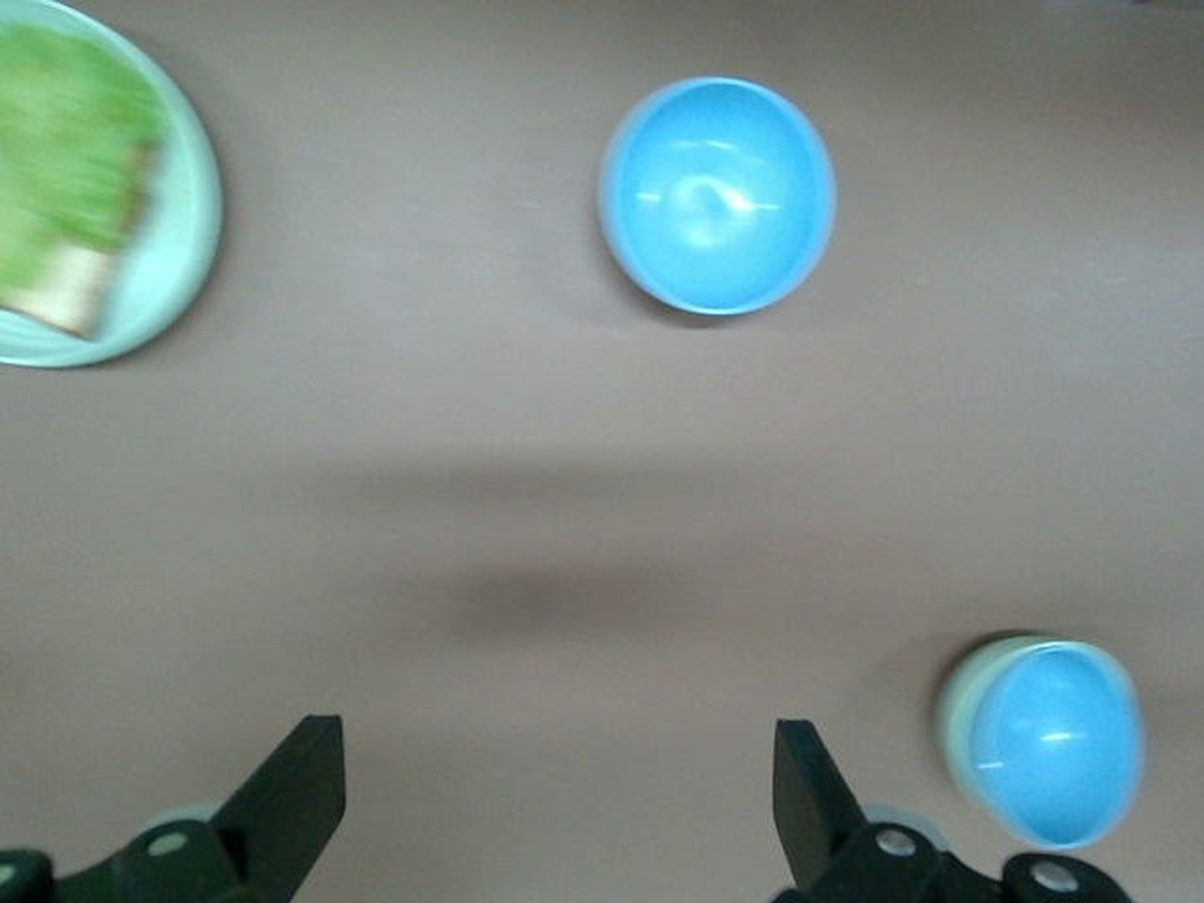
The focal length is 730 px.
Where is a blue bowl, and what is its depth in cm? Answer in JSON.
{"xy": [717, 187], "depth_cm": 47.4}
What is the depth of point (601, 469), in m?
0.494
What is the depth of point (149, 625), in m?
0.468
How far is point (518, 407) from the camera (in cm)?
48.1
